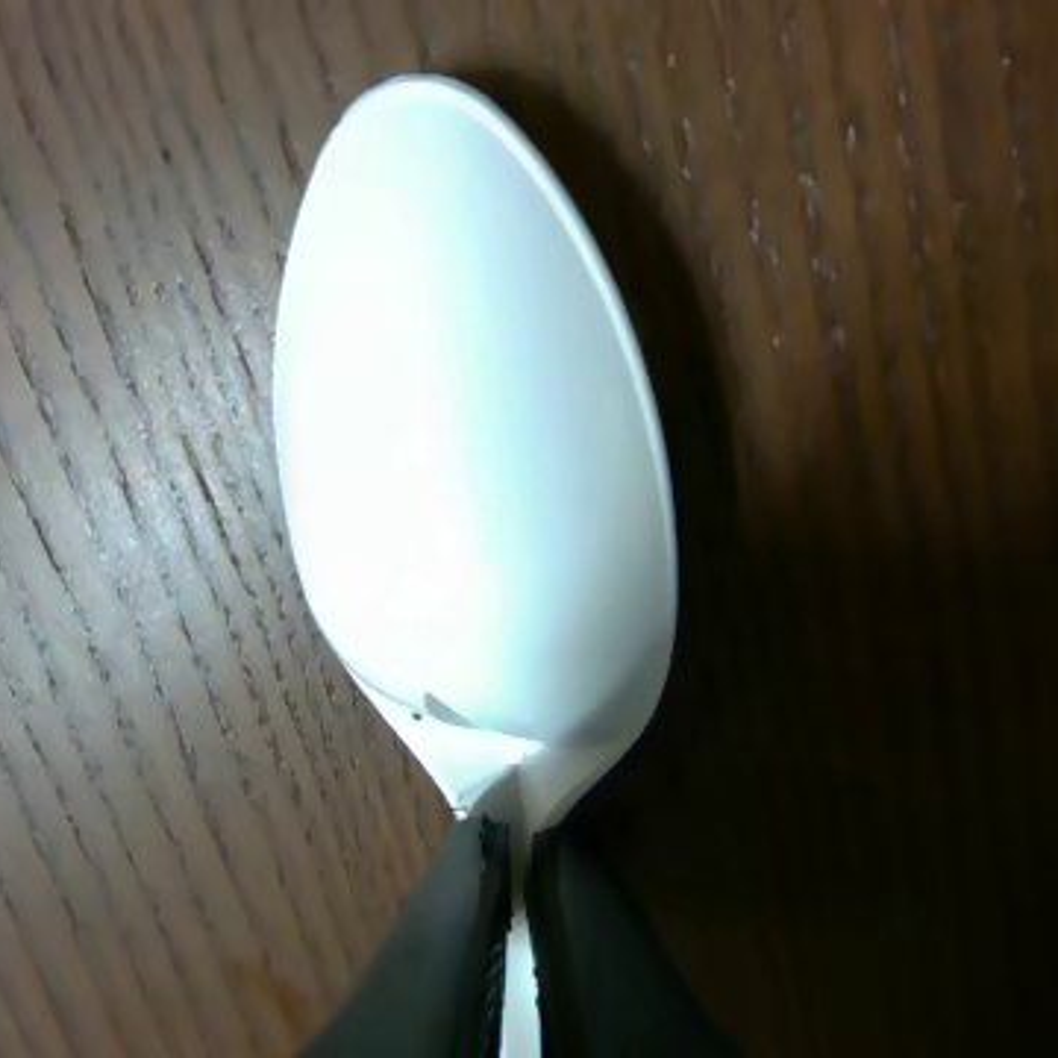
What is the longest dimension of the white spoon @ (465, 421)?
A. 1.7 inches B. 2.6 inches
B. 2.6 inches
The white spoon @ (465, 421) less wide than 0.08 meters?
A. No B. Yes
B. Yes
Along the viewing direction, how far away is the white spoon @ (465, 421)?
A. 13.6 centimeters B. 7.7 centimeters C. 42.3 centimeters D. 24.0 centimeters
B. 7.7 centimeters
